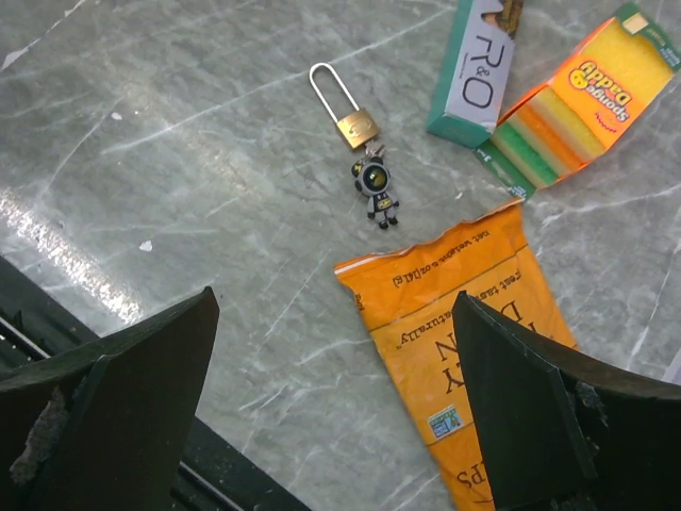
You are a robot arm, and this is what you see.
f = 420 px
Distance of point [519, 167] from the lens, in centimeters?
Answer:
Depth: 38 cm.
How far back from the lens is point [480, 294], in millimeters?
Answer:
334 mm, roughly.
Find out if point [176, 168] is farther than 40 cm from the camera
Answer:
No
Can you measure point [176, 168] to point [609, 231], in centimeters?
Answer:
roughly 39 cm
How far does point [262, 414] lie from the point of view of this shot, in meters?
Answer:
Close to 0.33 m.
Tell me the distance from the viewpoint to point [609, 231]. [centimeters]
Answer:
Approximately 40 cm.
